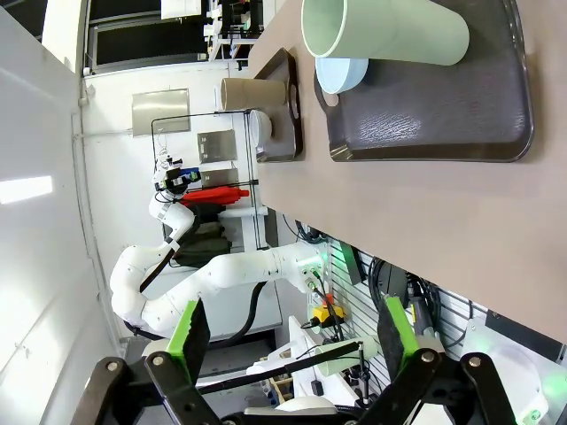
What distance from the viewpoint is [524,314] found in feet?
0.83

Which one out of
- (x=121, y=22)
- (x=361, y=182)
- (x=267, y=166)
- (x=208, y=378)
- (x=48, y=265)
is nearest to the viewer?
(x=361, y=182)

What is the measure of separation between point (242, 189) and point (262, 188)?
3.13 metres

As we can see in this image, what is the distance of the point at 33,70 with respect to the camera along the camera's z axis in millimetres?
2186

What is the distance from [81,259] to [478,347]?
3.96 m

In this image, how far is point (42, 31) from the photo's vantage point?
2.96m

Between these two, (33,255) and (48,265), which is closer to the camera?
(33,255)

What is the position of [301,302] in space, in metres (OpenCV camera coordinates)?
(0.160, 0.950, 3.617)

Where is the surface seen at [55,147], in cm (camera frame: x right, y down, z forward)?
(-252.6, -78.8, 279.6)

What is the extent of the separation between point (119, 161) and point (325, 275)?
3619mm

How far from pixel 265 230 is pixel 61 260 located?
2681 mm

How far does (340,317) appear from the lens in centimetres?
98.6

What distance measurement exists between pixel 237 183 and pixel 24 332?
10.284 ft

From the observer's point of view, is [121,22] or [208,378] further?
[208,378]

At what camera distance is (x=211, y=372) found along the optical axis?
15.422 feet

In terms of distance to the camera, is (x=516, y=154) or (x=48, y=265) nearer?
(x=516, y=154)

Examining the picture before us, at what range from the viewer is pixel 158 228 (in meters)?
3.97

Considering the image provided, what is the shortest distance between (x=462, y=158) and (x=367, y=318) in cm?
65.7

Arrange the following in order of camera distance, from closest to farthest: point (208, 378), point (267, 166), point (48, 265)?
point (267, 166)
point (48, 265)
point (208, 378)

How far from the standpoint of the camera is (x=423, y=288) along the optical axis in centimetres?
59.7

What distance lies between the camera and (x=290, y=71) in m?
0.71

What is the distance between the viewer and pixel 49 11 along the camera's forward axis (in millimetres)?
2862

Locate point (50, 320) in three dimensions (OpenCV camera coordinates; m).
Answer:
(-2.063, 0.874, 2.169)
